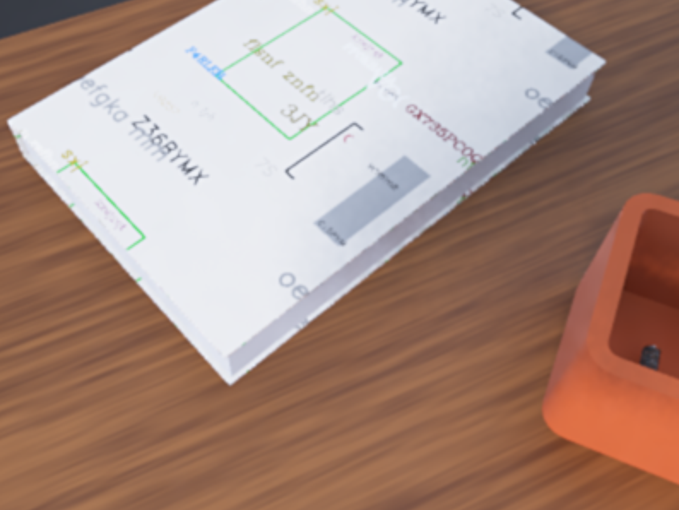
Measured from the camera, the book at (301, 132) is 0.309 m away.
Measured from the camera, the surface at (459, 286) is 0.301 m away.
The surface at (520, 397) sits 0.278 m from the camera.
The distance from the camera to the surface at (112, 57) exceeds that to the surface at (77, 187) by 0.068 m.
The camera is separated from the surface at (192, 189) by 0.293 m.
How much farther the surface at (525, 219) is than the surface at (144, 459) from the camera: 0.058 m.
